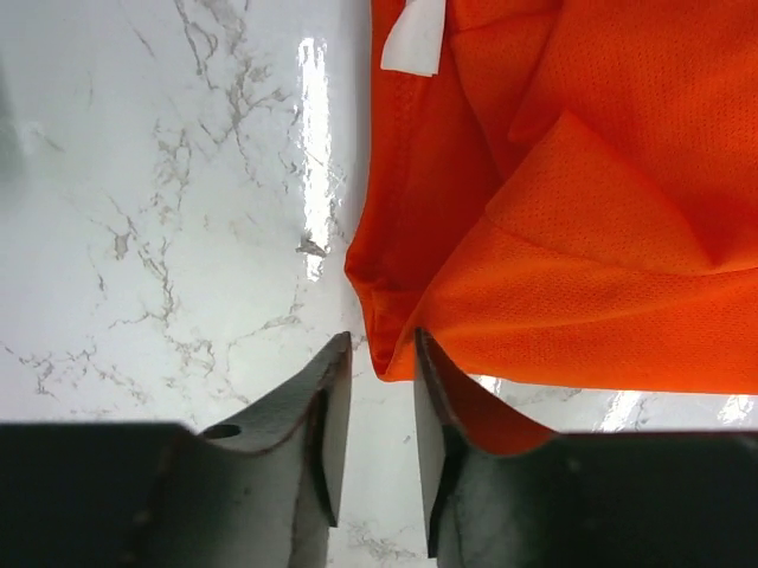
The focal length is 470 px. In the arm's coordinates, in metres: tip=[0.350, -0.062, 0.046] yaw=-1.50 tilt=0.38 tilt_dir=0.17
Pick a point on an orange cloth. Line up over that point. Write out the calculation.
Orange cloth: at (559, 221)
Where the gripper would land: (382, 314)
Gap right in the image ≈ 0.047 m
Gap up in the image ≈ 0.045 m
Image right, in the arm's axes = (cos(yaw), sin(yaw)) = (cos(-1.50), sin(-1.50)) = (0.071, -0.997)
Image up, in the arm's axes = (-sin(yaw), cos(yaw)) = (0.997, 0.071)
Move = gap right * image right + gap up * image up = 0.047 * (0.071, -0.997) + 0.045 * (0.997, 0.071) = (0.048, -0.044) m
Goal = tip + move = (0.350, -0.062) + (0.048, -0.044) = (0.398, -0.106) m
Distance to move = sqrt(0.048^2 + (-0.044)^2) = 0.065 m
Lined up already (within 0.02 m)? 0.065 >= 0.02, so no
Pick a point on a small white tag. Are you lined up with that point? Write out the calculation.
Small white tag: at (411, 52)
Where the gripper would land: (382, 314)
Gap right in the image ≈ 0.008 m
Gap up in the image ≈ 0.083 m
Image right, in the arm's axes = (cos(yaw), sin(yaw)) = (cos(-1.50), sin(-1.50)) = (0.071, -0.997)
Image up, in the arm's axes = (-sin(yaw), cos(yaw)) = (0.997, 0.071)
Move = gap right * image right + gap up * image up = 0.008 * (0.071, -0.997) + 0.083 * (0.997, 0.071) = (0.083, -0.002) m
Goal = tip + move = (0.350, -0.062) + (0.083, -0.002) = (0.433, -0.064) m
Distance to move = sqrt(0.083^2 + (-0.002)^2) = 0.083 m
Lined up (within 0.02 m)? 0.083 >= 0.02, so no
